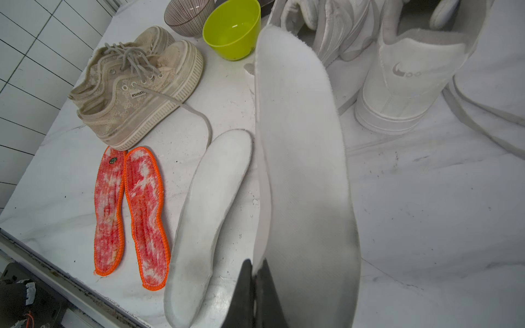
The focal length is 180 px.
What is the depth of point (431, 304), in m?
0.18
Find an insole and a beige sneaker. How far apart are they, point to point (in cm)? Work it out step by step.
Insole: pixel (225, 162), depth ≈ 29.5 cm
Beige sneaker: pixel (135, 103), depth ≈ 33.6 cm
Difference across the image ≈ 19.8 cm
Depth difference = 33.6 − 29.5 = 4.1 cm
Distance = √(difference across the image² + depth difference²) = √(19.8² + 4.1²) = 20.2 cm
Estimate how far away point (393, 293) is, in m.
0.19
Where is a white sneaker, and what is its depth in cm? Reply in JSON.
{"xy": [429, 32], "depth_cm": 13.7}
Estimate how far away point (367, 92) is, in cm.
21.5
